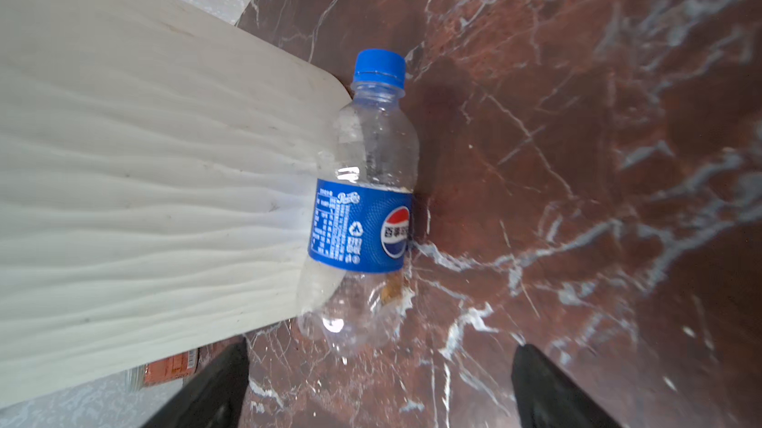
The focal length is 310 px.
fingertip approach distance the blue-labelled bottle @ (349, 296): 6.1 centimetres.
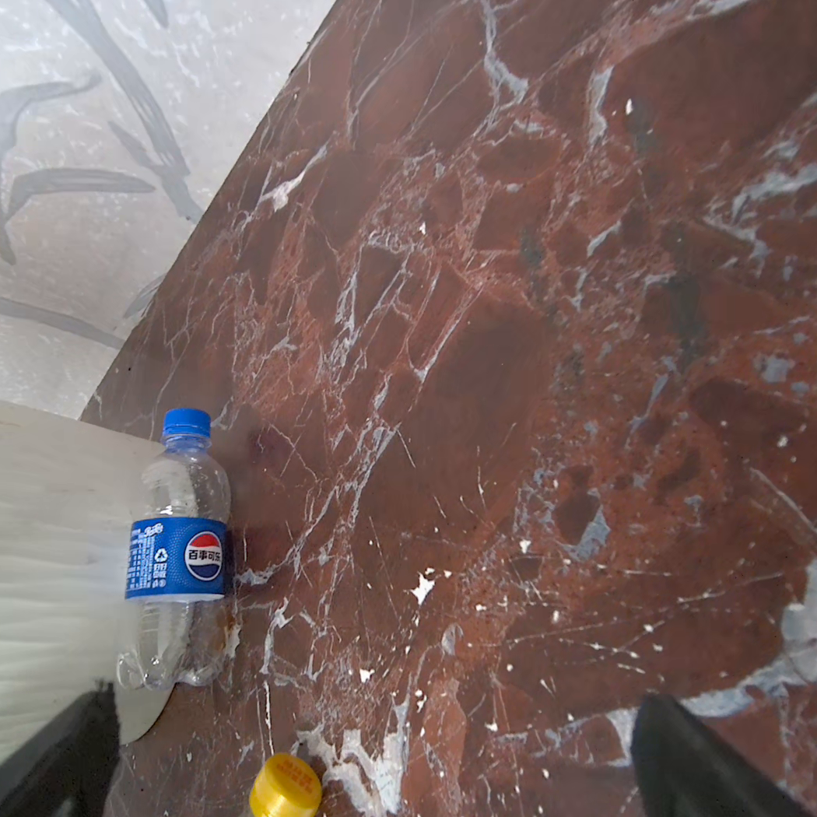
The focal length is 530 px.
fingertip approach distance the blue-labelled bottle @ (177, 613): 16.7 centimetres.
